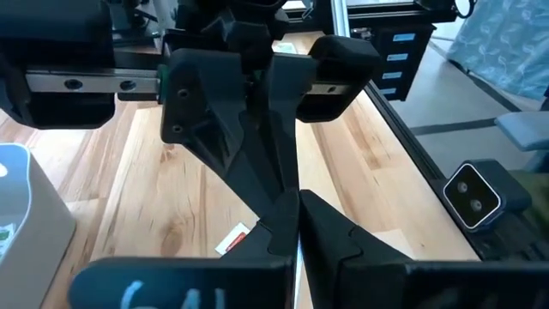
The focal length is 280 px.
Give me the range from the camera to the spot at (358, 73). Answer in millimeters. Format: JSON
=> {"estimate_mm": 176}
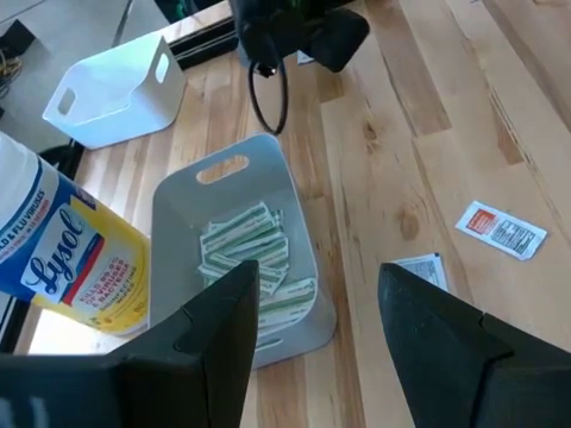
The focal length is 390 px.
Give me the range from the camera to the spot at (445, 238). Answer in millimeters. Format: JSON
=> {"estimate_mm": 331}
